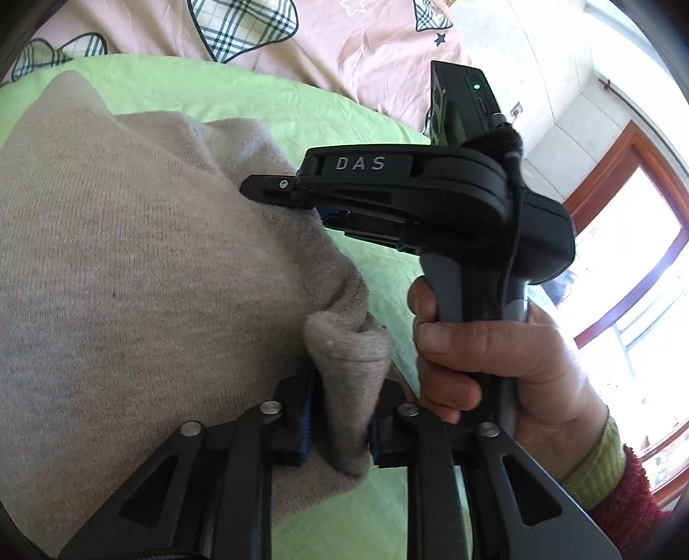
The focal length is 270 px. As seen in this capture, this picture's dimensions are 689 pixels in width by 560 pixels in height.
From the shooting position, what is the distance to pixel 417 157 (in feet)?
0.278

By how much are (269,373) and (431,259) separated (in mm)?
91

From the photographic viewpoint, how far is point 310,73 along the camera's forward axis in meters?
0.347

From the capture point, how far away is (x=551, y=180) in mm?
1252

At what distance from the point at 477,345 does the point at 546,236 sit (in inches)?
2.11

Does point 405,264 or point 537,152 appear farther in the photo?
point 537,152

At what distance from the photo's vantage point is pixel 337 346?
8.4 cm

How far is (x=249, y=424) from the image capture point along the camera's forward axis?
0.072 meters

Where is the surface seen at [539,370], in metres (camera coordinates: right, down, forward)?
(0.090, 0.037, 0.090)

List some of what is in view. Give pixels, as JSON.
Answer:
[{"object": "beige sweater", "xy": [129, 267]}]

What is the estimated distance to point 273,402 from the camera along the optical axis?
0.084m

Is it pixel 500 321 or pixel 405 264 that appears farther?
pixel 405 264

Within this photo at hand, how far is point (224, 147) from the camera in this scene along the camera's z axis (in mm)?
159

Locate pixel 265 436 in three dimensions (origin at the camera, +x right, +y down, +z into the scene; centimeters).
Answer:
(-2.3, 4.6, 7.1)

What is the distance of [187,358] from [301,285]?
7.0cm

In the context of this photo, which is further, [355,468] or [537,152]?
[537,152]

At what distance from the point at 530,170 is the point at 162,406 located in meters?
2.107

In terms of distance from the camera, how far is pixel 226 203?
0.439ft
